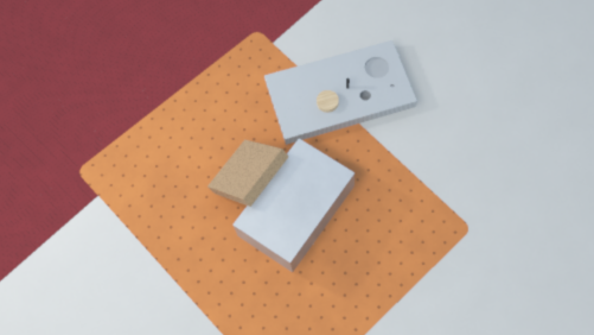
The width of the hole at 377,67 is 32mm.
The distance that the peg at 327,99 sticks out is 8mm.
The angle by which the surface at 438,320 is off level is 0 degrees.
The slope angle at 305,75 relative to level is 0 degrees.
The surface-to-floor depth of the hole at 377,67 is 5mm.
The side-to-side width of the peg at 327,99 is 28mm.
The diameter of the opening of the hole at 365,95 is 15mm.
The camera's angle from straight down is 23 degrees.
